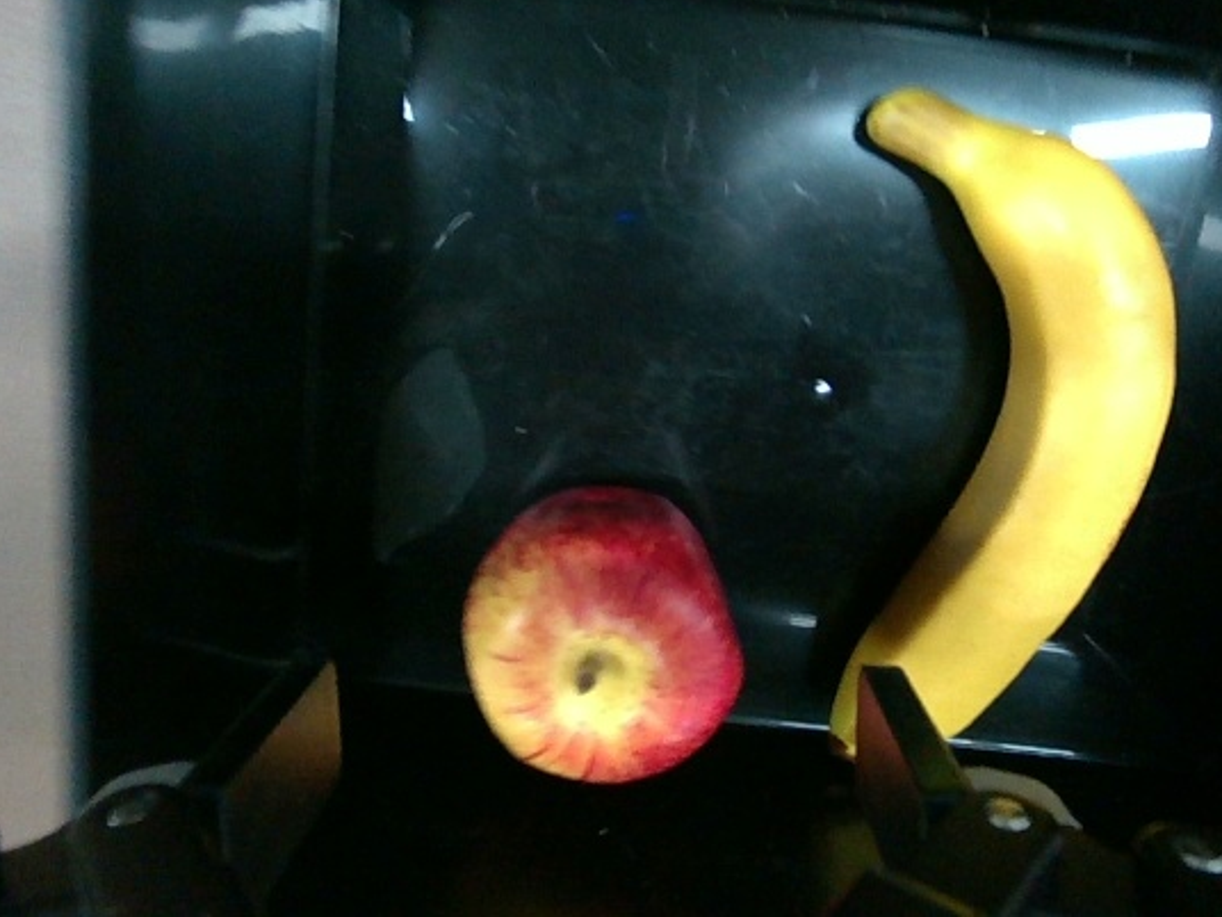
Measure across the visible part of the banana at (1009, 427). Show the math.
Actual span ≈ 15.1 cm
Edges: (993, 698), (1027, 131)
Apparent span = sqrt((1027 - 993)^2 + (698 - 131)^2) = 568 px
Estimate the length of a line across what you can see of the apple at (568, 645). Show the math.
Actual span ≈ 6.4 cm
Edges: (471, 678), (724, 593)
Apparent span = sqrt((724 - 471)^2 + (678 - 593)^2) = 267 px
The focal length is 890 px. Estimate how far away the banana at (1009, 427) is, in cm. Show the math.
Depth = focal length * actual span / apparent span = 890 * 15.1 / 568 = 23.7 cm
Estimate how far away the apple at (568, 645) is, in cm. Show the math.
Depth = focal length * actual span / apparent span = 890 * 6.4 / 267 = 21.3 cm
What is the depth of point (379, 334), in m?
0.257
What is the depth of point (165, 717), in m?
0.201
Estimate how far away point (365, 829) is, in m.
0.231
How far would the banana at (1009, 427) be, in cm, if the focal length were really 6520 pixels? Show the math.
Depth = focal length * actual span / apparent span = 6520 * 15.1 / 568 = 173.3 cm
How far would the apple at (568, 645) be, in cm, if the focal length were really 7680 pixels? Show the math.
Depth = focal length * actual span / apparent span = 7680 * 6.4 / 267 = 184.1 cm
